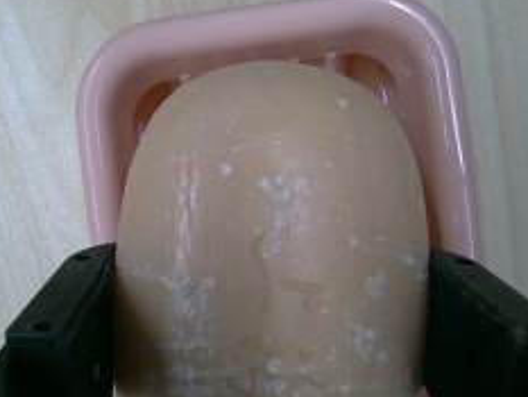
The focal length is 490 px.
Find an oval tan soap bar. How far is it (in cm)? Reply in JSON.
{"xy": [273, 286], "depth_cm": 7.2}
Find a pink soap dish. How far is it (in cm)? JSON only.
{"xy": [365, 32], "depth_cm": 10.7}
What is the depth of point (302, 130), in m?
0.074
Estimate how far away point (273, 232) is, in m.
0.073
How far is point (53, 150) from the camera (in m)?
0.143
